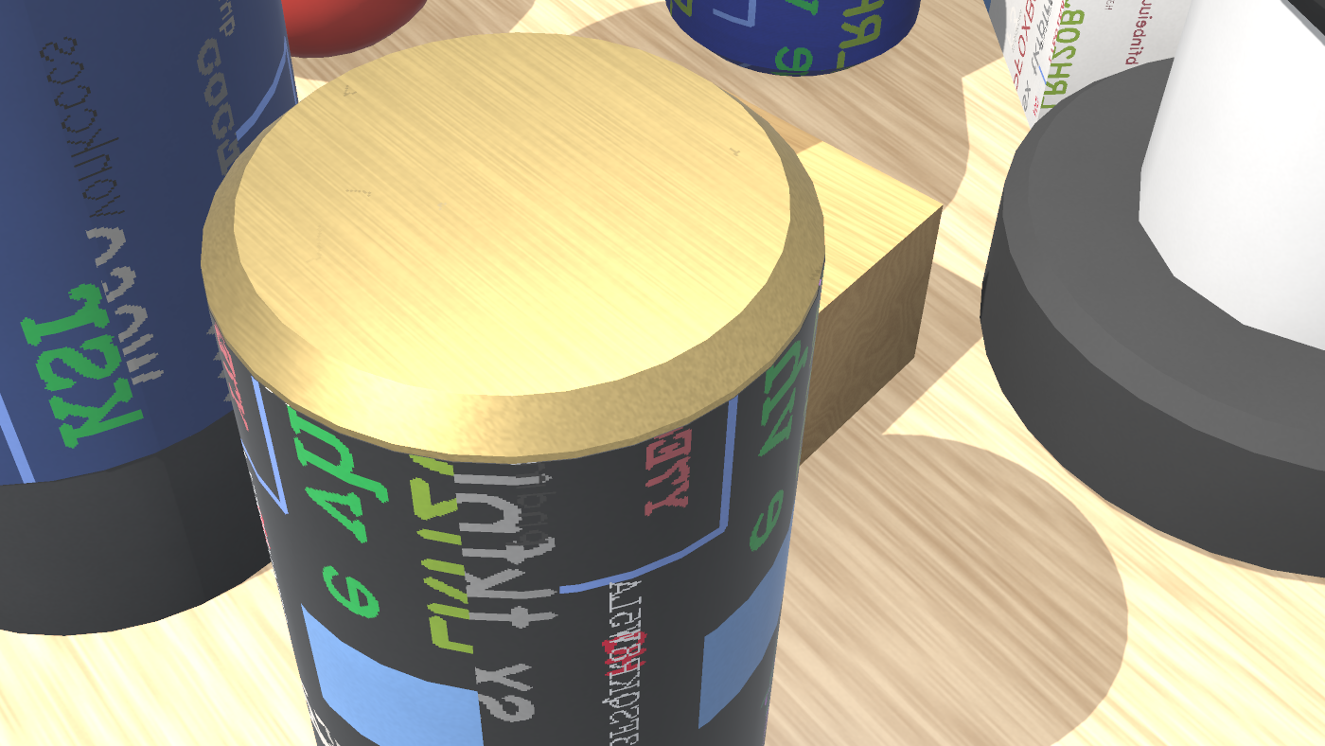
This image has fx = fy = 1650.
distant one of the can located at 522,392, the spot at pixel 378,73:
The spot at pixel 378,73
the spot at pixel 644,429 distance from viewpoint:
15.6 cm
viewer distance to the spot at pixel 1139,81:
33.5 cm
the spot at pixel 652,62 distance from viewpoint:
19.0 cm
